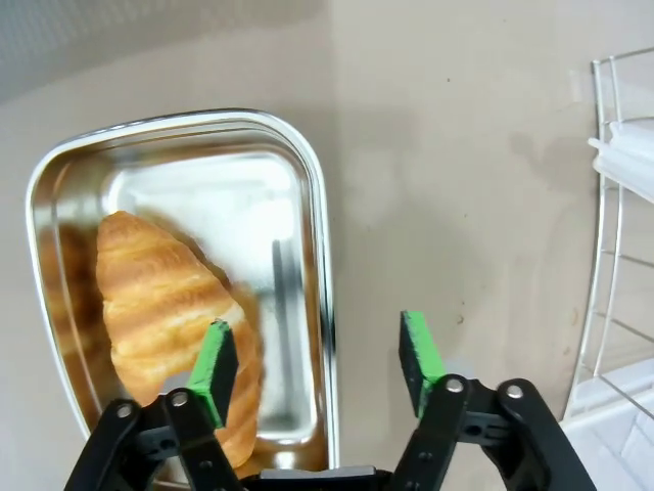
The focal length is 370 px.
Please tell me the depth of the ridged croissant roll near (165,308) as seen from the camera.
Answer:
The camera is 0.153m from the ridged croissant roll near (165,308).
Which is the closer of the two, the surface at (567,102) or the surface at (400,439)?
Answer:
The surface at (567,102) is closest.
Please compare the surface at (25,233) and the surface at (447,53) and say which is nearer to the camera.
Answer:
I'd say the surface at (447,53).
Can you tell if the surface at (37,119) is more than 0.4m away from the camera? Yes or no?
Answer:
no
